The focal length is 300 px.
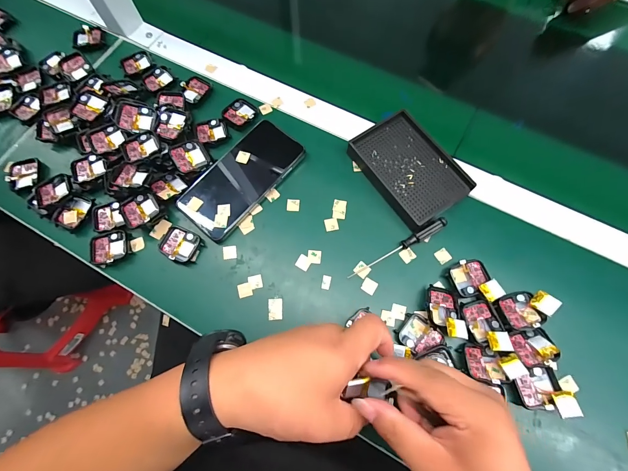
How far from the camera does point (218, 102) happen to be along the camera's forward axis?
16.56 inches

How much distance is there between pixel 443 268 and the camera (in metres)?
0.350

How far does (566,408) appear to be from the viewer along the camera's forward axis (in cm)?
29.1

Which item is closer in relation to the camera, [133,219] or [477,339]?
[477,339]

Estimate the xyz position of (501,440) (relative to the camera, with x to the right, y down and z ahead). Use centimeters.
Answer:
(11.7, 12.8, 19.0)

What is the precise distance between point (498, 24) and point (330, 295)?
3.246 ft

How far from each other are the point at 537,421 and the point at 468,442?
0.573ft

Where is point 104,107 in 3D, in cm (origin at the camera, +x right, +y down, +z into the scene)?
(-27.6, -16.8, 40.1)

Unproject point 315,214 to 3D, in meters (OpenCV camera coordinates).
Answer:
(0.003, -0.026, 0.376)

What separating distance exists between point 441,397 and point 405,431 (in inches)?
1.45

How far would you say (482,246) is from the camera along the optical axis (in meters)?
0.359

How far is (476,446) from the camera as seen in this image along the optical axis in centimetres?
18.9

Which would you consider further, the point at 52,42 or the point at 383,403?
the point at 52,42

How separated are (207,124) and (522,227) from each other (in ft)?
1.376

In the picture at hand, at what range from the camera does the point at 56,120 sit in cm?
39.1

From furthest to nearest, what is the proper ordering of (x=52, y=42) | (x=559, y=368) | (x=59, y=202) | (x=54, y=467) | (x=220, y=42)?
(x=220, y=42)
(x=52, y=42)
(x=59, y=202)
(x=559, y=368)
(x=54, y=467)

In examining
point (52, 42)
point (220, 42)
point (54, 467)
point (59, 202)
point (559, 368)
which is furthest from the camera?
point (220, 42)

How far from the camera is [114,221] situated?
0.369 metres

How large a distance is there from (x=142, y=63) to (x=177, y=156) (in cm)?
19.2

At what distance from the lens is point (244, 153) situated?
1.274ft

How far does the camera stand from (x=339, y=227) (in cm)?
36.9

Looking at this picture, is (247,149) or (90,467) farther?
(247,149)

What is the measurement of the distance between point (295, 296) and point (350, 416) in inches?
5.67
